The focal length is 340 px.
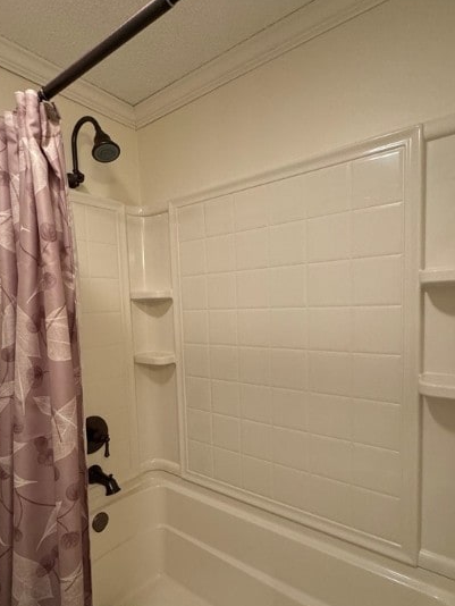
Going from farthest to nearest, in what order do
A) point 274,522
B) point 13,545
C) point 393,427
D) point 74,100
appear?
point 74,100
point 274,522
point 393,427
point 13,545

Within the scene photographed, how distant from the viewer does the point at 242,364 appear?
137 cm

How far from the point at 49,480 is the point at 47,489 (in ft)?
0.08

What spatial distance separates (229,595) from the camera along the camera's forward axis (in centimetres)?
127

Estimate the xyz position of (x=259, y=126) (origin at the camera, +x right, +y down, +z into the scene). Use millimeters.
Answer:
(116, -648, 1352)

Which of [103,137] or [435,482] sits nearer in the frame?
[435,482]

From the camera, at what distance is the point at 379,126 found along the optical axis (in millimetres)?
1114

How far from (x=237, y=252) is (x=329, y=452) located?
812 millimetres

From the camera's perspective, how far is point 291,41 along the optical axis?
4.13 feet

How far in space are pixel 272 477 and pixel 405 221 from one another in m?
1.00

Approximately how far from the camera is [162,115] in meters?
1.63

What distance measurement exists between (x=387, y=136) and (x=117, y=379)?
4.52 feet

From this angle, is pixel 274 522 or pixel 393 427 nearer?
pixel 393 427

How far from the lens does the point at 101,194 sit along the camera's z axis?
158 centimetres

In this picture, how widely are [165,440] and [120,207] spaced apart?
113 cm

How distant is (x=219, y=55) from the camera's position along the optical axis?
139 cm

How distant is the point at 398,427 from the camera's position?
1.04 m

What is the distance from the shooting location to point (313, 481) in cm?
119

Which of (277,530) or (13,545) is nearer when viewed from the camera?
(13,545)

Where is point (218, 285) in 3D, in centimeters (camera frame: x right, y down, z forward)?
(-4, -6, 144)

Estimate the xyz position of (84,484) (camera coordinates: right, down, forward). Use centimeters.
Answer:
(-39, 49, 88)

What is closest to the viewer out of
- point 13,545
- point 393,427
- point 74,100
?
point 13,545

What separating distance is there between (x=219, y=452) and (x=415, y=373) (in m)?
0.84
